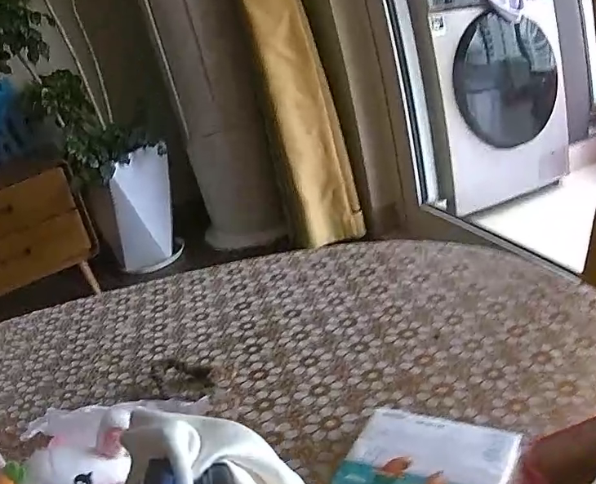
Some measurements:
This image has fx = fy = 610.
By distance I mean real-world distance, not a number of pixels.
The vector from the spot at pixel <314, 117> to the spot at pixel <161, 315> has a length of 1.13 m.
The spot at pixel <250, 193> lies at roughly 1.90 m from the camera.
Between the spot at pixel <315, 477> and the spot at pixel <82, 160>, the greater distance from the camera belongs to the spot at pixel <82, 160>.
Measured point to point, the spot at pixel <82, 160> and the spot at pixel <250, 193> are 0.52 m apart.
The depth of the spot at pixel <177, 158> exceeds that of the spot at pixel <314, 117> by 0.27 m.
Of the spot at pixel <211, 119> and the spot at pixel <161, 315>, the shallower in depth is the spot at pixel <161, 315>.
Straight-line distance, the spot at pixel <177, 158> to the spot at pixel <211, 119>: 0.24 m.
